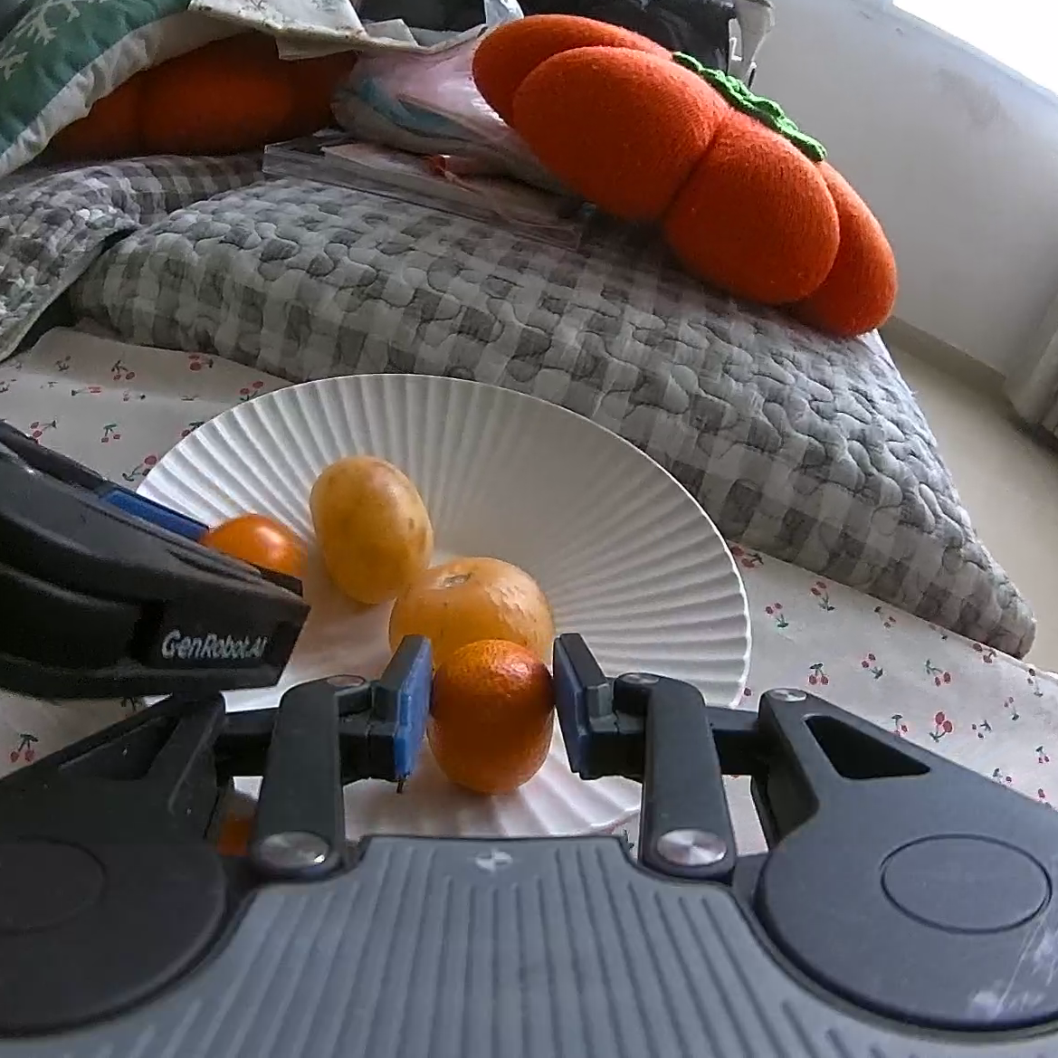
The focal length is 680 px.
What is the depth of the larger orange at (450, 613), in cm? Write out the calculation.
Physical size ≈ 4.7 cm
Edge pixels: (390, 618), (549, 605)
Size in pixels = √((549 − 390)² + (618 − 605)²) = 160 px
Distance = focal length × physical size ÷ size in pixels = 680 × 4.7 ÷ 160 = 20.0 cm
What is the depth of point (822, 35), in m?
1.559
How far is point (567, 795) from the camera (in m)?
0.159
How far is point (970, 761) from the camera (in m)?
0.234
